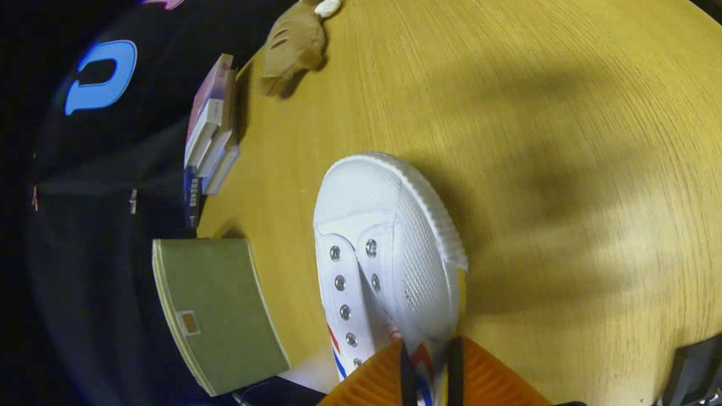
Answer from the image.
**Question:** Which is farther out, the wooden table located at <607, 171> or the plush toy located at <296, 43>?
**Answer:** plush toy

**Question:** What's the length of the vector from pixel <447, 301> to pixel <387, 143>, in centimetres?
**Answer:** 20.3

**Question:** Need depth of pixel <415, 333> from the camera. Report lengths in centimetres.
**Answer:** 11.7

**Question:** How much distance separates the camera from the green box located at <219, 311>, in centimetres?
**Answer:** 41.7

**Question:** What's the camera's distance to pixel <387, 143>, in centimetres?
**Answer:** 27.8

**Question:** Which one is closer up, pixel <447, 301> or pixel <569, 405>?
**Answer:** pixel <569, 405>

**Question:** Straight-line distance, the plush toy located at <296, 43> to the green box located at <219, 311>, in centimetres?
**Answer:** 51.3

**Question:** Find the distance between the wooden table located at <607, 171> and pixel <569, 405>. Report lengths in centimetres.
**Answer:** 16.8

